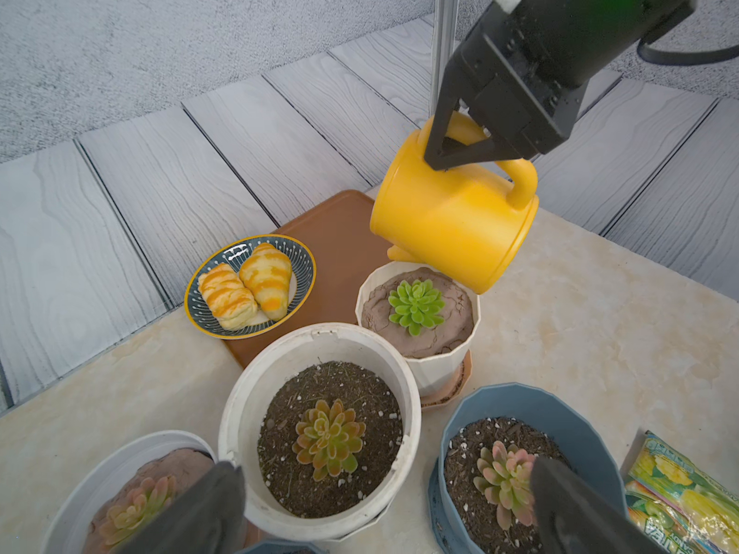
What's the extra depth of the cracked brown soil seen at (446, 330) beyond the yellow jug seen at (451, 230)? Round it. 3 inches
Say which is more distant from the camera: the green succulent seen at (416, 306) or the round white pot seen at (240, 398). the green succulent
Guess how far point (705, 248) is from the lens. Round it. 20 inches
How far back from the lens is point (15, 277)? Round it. 16 inches
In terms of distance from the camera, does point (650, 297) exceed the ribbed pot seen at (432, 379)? yep
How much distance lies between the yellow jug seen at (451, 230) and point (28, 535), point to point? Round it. 21 inches
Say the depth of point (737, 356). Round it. 16 inches
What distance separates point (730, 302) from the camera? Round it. 18 inches
